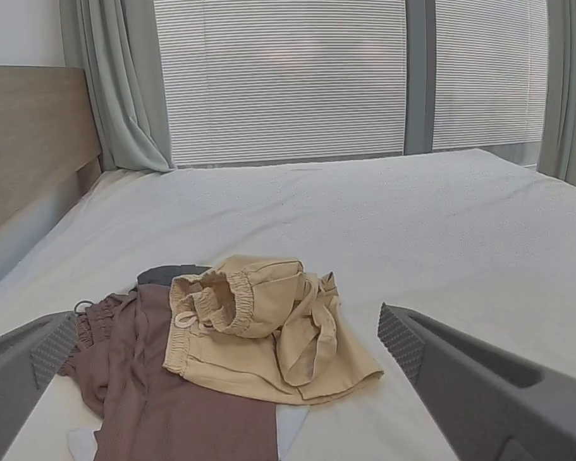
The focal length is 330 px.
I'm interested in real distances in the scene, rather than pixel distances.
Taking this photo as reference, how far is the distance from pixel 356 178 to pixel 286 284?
898 millimetres

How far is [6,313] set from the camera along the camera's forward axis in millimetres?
481

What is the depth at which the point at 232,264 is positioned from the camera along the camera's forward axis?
0.620 metres

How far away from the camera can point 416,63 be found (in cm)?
152.2

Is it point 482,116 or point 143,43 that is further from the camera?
point 482,116

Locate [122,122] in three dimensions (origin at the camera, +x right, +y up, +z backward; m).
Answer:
(-0.666, 0.424, -1.162)

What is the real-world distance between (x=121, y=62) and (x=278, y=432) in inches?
50.96

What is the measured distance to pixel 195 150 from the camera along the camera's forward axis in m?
1.472

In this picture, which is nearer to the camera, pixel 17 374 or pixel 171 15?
pixel 17 374

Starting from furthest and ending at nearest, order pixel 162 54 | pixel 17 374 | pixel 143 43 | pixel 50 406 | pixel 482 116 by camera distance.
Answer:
1. pixel 482 116
2. pixel 162 54
3. pixel 143 43
4. pixel 50 406
5. pixel 17 374

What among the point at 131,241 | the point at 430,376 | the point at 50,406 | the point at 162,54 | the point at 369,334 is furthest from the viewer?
the point at 162,54

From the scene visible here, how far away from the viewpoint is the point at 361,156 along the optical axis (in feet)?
5.664

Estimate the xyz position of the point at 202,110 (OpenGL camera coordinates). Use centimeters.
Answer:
(-39.1, 54.9, -140.0)

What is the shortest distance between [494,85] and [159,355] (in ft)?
6.735

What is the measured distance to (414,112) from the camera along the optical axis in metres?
1.639

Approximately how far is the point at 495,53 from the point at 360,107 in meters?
0.887

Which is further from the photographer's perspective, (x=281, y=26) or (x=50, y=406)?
(x=281, y=26)

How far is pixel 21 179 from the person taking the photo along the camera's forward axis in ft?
2.237

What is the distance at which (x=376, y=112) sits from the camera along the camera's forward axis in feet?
5.398

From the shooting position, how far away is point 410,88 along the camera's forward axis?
1.611 meters

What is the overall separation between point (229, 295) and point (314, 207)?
1.966ft

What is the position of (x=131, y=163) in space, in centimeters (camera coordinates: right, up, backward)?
(-65.9, 26.7, -125.6)

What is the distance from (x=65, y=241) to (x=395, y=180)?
1.155 metres
